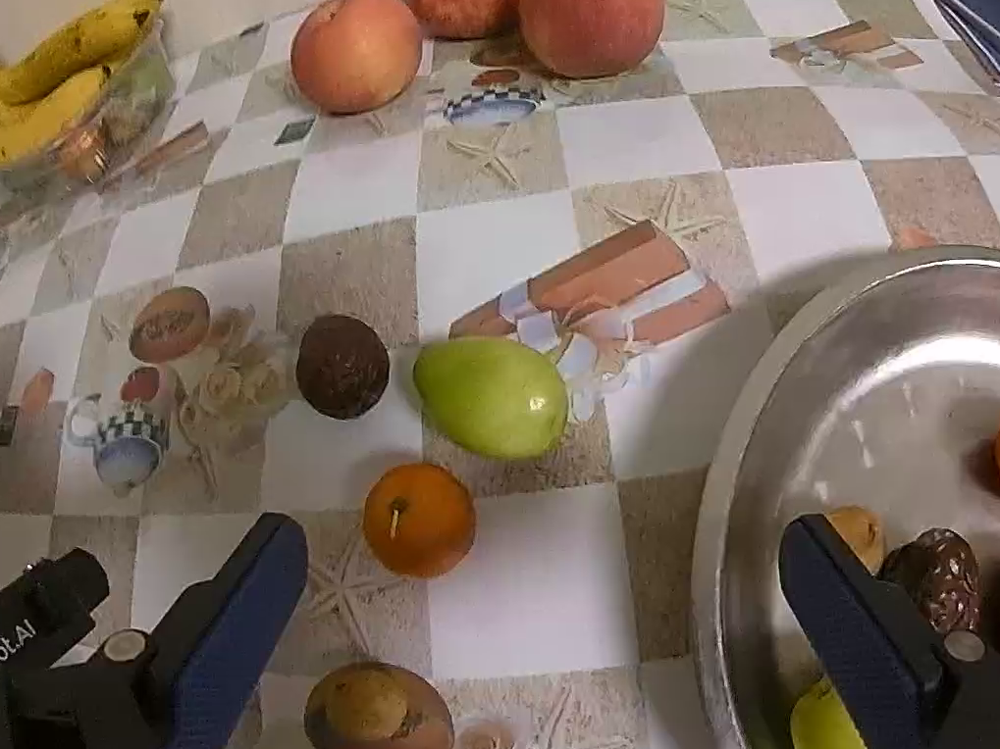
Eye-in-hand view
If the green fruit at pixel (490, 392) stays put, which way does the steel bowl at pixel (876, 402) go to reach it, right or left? left
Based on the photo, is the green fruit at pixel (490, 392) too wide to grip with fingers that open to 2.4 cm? Yes
